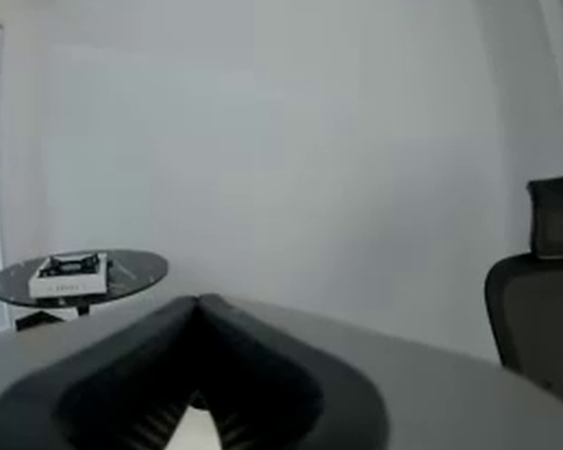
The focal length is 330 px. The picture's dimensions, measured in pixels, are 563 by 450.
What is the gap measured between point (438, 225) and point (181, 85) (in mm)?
1412

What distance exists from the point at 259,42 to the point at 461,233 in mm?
1252

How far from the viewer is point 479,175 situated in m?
1.320

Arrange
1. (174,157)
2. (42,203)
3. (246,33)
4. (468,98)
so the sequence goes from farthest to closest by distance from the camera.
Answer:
(42,203) > (174,157) > (246,33) > (468,98)

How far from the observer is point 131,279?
122.6 centimetres

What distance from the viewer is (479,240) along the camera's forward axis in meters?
1.368

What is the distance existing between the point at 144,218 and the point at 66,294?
861mm

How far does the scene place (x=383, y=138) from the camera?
1.389 metres

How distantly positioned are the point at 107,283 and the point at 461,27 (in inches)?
69.94

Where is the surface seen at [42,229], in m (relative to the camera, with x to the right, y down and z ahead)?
(-1.760, 0.124, 2.074)

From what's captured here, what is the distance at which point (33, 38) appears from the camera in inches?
71.93

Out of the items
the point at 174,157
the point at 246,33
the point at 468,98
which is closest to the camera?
the point at 468,98

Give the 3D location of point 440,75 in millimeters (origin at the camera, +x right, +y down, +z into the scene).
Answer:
(697, -585, 1277)

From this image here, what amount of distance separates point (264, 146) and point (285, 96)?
258 mm

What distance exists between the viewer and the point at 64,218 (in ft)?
6.534

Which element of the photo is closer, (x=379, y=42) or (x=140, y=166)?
(x=379, y=42)

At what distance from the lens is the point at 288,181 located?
5.030 feet

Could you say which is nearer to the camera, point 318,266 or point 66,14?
point 318,266

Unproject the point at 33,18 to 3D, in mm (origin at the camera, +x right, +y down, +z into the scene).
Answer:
(-1985, -1619, 1788)

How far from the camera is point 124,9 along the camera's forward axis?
1.595m

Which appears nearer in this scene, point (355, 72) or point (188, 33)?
point (355, 72)

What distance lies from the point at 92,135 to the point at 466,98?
2.072 meters

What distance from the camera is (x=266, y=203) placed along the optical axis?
1.579 metres
